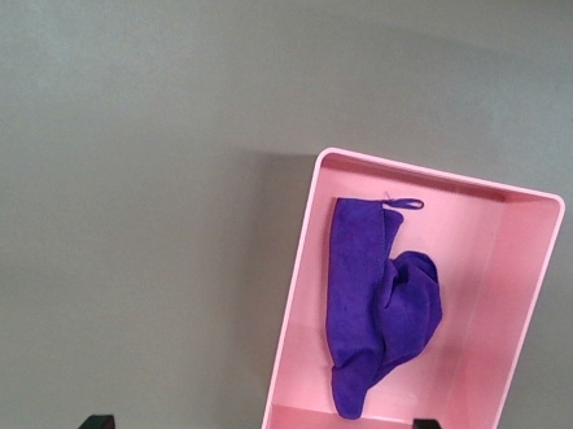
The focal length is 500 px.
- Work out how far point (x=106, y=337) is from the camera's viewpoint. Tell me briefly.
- Point (x=106, y=337) sits 570 millimetres from the camera.
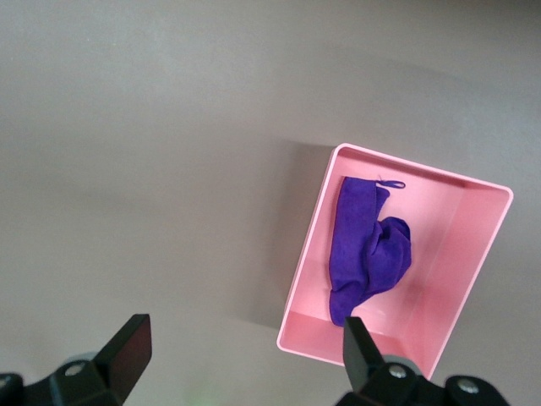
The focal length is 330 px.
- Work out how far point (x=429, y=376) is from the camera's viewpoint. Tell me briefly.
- Point (x=429, y=376) sits 489 millimetres from the camera.
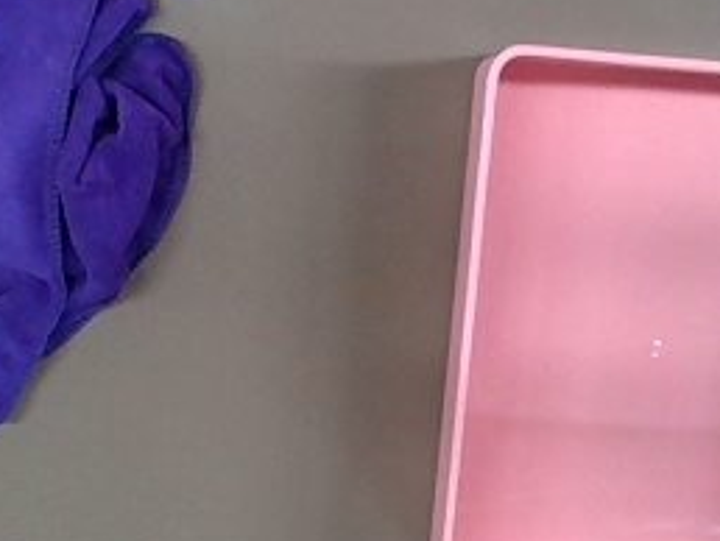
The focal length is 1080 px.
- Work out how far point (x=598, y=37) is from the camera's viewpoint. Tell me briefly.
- Point (x=598, y=37) sits 547 millimetres from the camera.
